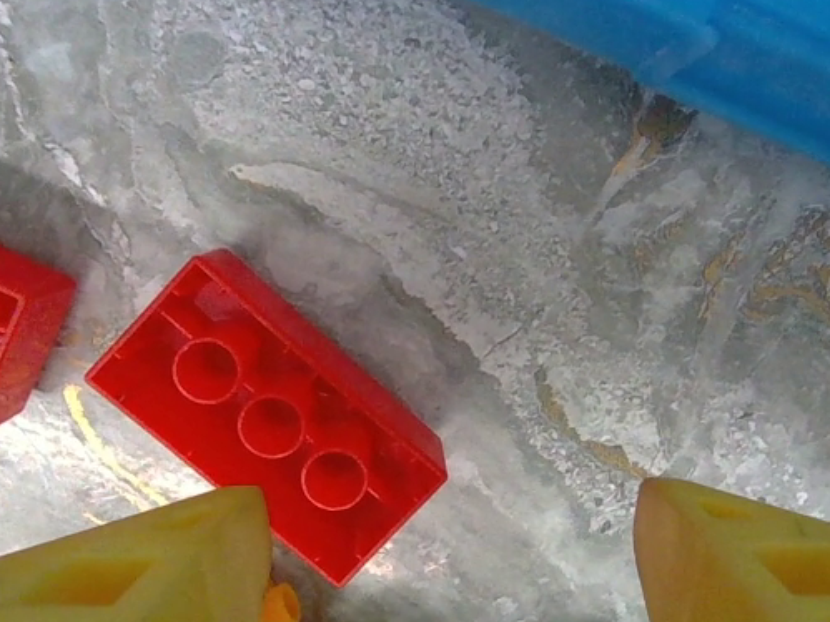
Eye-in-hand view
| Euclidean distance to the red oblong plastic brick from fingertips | 0.05 metres |
